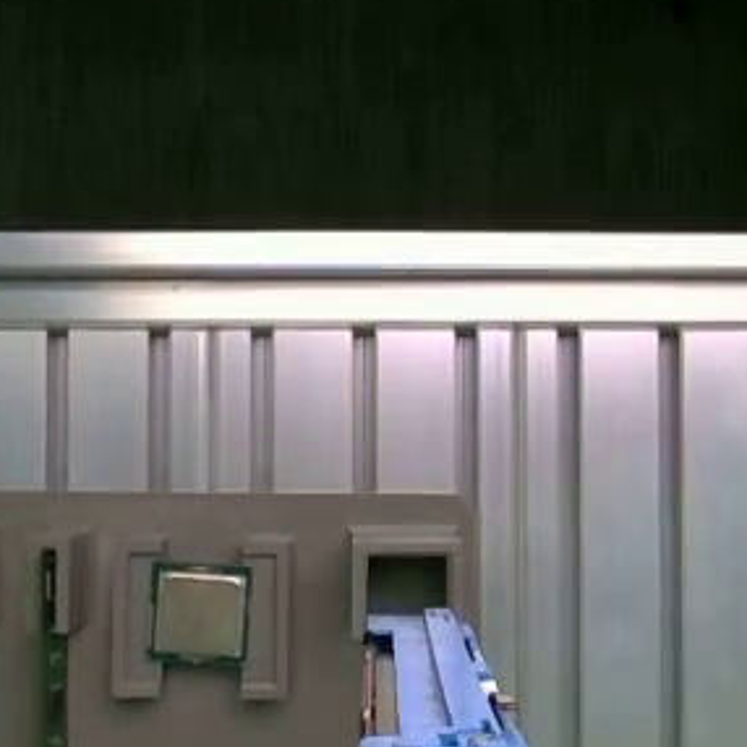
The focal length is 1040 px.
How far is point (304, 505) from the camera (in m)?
0.392
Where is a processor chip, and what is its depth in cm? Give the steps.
Location: (199, 602)
Edges: (197, 661), (201, 564)
Size in pixels = √((201 - 197)² + (661 - 564)²) = 97 px
True size ≈ 3.5 cm
Depth = focal length · true size / size in pixels = 1040 · 3.5 / 97 = 37.5 cm
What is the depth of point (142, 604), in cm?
38.1
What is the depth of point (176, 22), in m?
1.232
